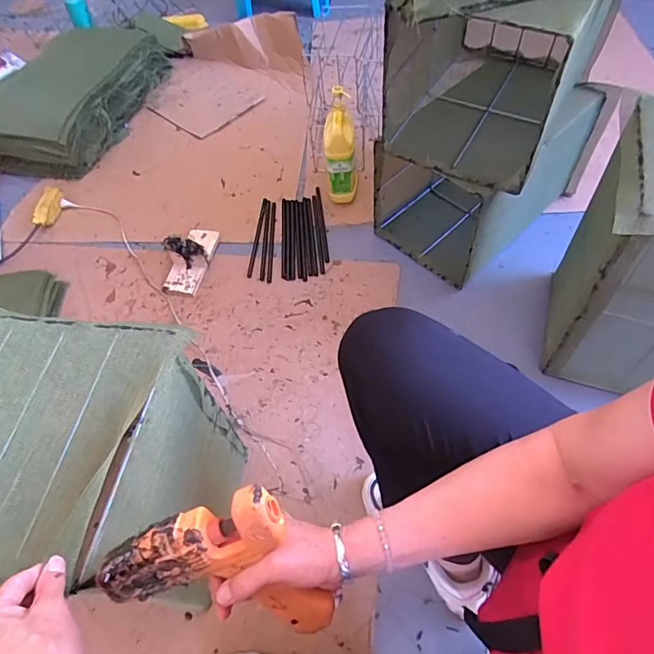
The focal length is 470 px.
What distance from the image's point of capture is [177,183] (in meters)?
1.29

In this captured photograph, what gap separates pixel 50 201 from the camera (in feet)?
4.01

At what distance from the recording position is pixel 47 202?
122.0cm

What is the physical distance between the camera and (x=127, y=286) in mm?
1122

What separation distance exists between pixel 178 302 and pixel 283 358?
29.9 centimetres

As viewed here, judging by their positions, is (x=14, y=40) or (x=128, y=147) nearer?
(x=128, y=147)

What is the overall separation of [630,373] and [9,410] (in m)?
0.92

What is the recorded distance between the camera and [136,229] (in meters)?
1.22

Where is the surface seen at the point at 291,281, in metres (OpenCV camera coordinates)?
(-0.083, -0.106, 1.090)

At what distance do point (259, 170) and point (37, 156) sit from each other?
641 millimetres

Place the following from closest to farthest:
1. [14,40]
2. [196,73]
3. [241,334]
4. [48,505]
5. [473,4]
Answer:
[48,505] → [473,4] → [241,334] → [196,73] → [14,40]

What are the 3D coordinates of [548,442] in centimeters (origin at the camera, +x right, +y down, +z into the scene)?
(18.6, 9.7, 39.4)

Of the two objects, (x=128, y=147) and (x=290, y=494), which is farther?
(x=128, y=147)

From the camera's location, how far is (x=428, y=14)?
0.61 m

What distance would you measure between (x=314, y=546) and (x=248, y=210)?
3.239ft

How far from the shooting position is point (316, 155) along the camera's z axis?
1273mm

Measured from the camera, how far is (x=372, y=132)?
53.42 inches

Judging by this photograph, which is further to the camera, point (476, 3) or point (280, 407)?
point (280, 407)

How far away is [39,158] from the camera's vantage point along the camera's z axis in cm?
135.0

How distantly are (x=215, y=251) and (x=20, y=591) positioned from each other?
2.951 ft

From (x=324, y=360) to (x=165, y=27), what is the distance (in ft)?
4.71

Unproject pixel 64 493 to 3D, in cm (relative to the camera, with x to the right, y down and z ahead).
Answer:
(-25.2, 16.0, 44.8)

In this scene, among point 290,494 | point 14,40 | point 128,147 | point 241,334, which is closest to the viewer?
point 290,494
